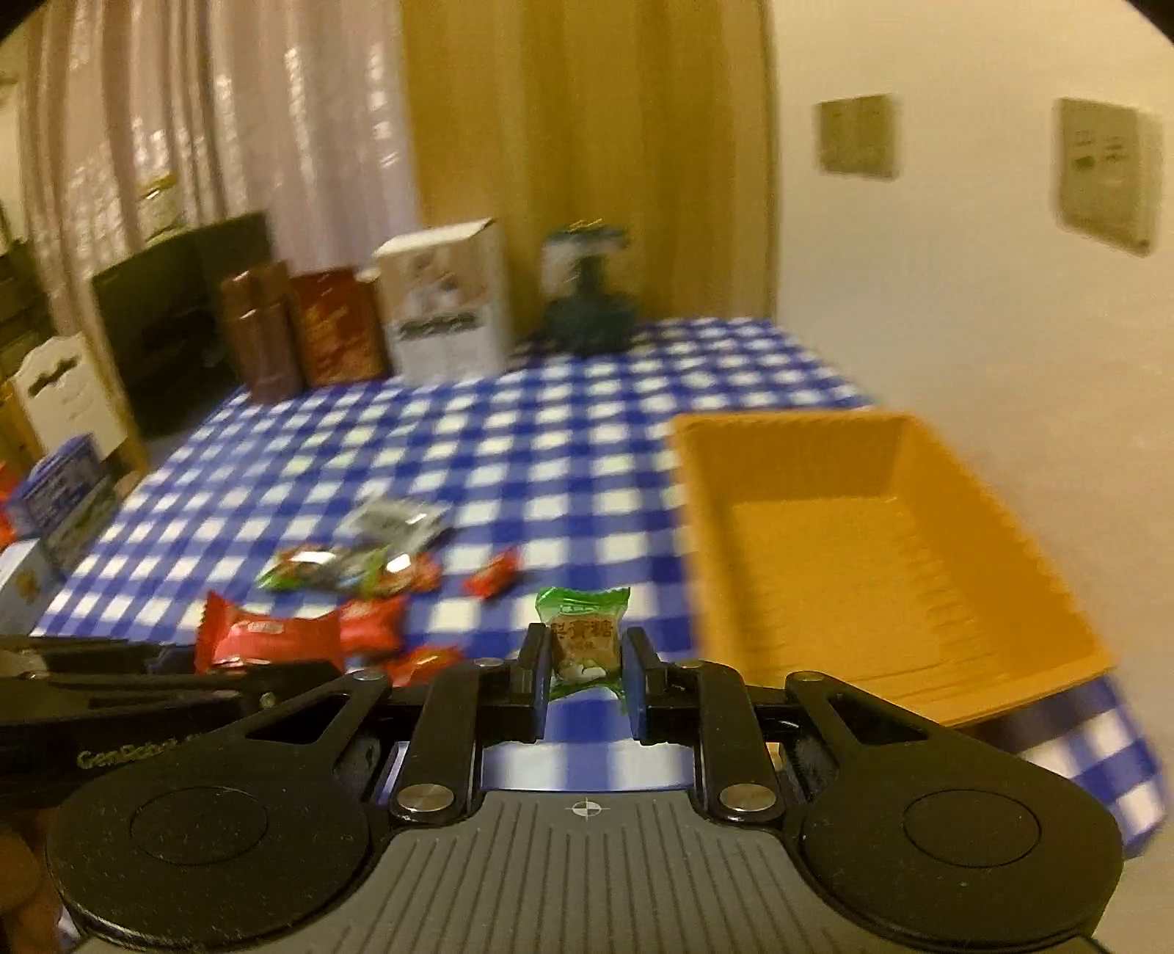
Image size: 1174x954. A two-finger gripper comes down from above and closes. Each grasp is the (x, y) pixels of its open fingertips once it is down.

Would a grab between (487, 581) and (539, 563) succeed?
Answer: No

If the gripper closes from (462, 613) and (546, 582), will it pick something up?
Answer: No

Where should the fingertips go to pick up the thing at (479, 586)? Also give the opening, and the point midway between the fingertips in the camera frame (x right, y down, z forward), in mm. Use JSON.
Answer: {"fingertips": [[453, 595], [536, 566]], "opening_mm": 58, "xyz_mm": [-58, 48, 354]}

